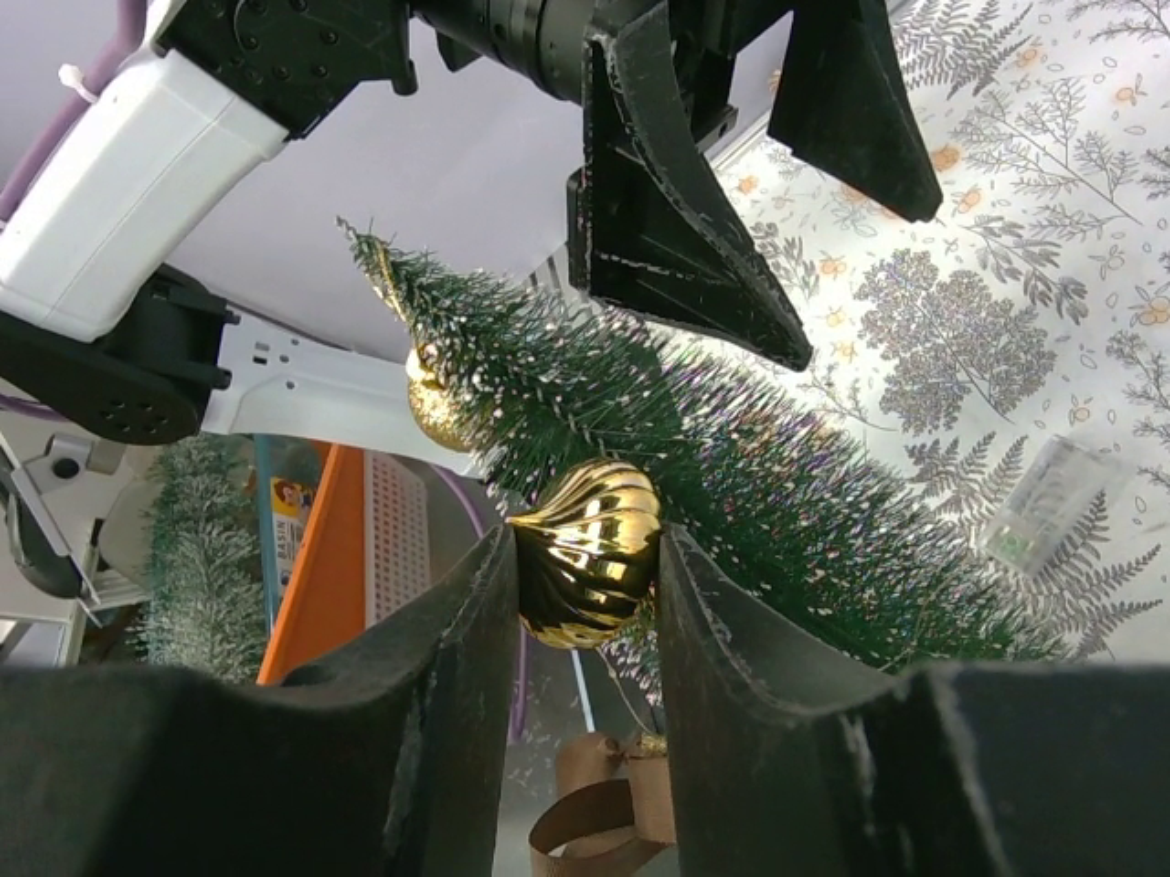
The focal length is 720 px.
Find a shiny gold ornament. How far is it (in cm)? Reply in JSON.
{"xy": [587, 547], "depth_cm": 13.2}
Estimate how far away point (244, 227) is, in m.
0.70
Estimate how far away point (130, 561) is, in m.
0.70
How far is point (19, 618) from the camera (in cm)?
69.9
